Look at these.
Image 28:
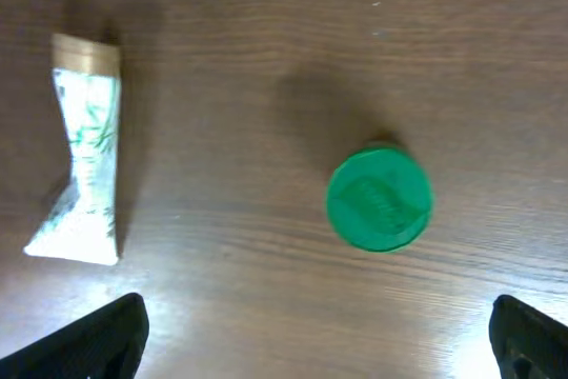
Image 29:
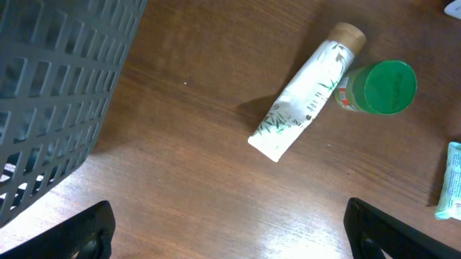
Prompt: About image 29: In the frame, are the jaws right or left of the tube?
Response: left

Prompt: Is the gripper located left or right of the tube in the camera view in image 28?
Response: right

